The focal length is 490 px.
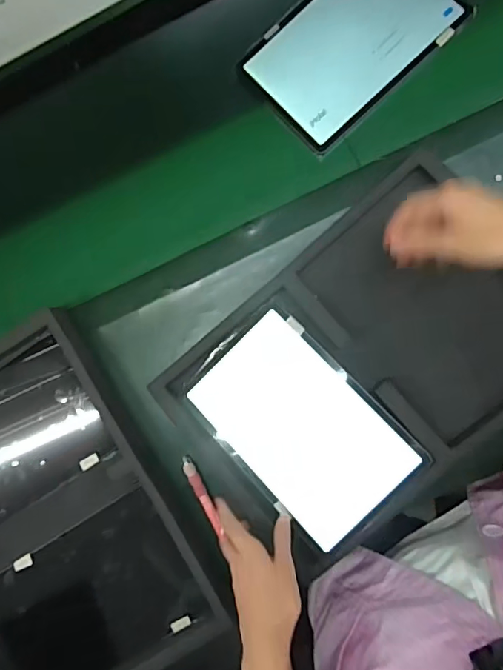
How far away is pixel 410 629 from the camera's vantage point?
41.7cm

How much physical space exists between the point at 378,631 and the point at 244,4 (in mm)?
720

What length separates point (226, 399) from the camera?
38.92 inches

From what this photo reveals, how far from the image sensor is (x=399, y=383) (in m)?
0.566

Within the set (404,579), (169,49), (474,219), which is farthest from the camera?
(169,49)

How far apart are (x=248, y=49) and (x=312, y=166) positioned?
175mm

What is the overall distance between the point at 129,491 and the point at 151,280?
0.267m

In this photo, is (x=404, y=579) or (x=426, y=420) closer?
(x=404, y=579)

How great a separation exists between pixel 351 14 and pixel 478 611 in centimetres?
65.0

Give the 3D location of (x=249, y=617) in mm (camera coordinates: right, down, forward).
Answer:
(-2, 256, 475)

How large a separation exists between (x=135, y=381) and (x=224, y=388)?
1.193ft

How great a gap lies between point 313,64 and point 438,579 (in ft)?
1.908

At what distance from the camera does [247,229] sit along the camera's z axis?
60.6 cm

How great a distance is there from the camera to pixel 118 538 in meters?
0.617

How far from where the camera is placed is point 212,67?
2.015ft

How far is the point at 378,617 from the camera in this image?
46.7 centimetres

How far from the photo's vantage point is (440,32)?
57.7 cm

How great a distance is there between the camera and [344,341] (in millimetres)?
568

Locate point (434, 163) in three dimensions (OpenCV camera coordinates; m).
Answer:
(0.204, -0.192, 0.536)

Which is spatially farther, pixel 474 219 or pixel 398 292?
pixel 398 292

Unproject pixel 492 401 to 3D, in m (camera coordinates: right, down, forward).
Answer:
(0.265, 0.071, 0.550)

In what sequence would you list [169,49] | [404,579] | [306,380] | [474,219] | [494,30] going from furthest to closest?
1. [306,380]
2. [169,49]
3. [494,30]
4. [404,579]
5. [474,219]

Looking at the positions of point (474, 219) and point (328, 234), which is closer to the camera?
point (474, 219)
